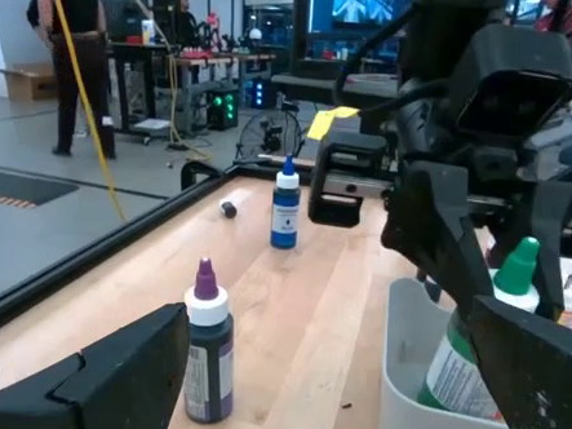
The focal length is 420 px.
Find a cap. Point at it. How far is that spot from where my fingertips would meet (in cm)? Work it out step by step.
Where the fingertips would meet: at (326, 309), depth ~ 11.0 cm
Cap: at (514, 275), depth ~ 17.9 cm
Forward = object depth - fingertip depth = 17.9 - 11.0 = 6.9 cm
Right of the fingertips ~ 8.8 cm
Down from the fingertips ~ -0.2 cm
Distance = sqrt(forward**2 + right**2 + down**2) = sqrt(6.9**2 + 8.8**2 + (-0.2)**2) = 11.2 cm
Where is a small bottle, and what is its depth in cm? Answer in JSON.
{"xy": [208, 379], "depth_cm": 26.1}
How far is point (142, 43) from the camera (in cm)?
344.2
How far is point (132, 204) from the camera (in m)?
2.487
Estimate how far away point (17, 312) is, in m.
0.364
